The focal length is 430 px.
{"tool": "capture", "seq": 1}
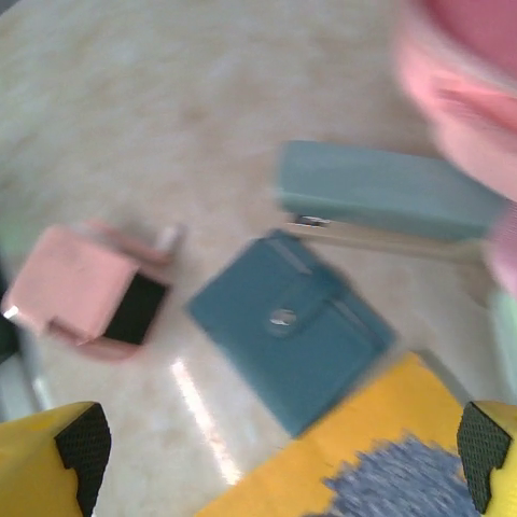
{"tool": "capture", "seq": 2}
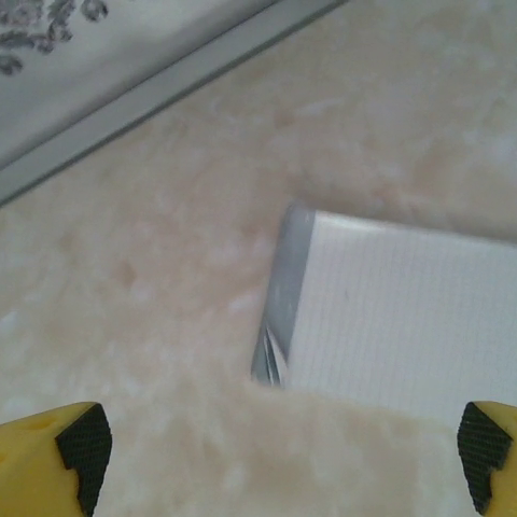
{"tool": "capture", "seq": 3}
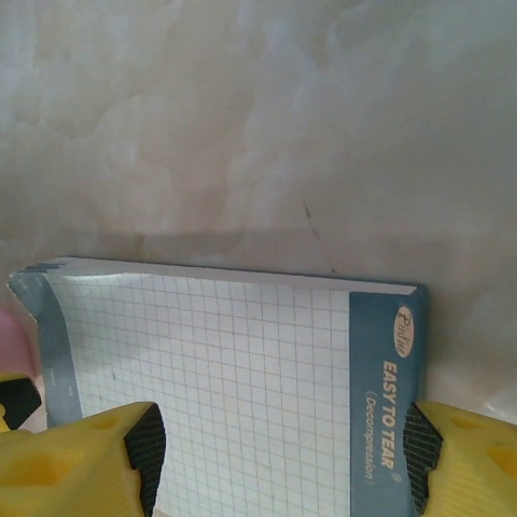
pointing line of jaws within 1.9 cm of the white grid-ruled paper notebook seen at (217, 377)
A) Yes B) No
B

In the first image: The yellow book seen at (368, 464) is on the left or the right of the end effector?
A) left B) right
B

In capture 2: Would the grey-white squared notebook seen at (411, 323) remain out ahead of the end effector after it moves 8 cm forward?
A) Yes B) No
A

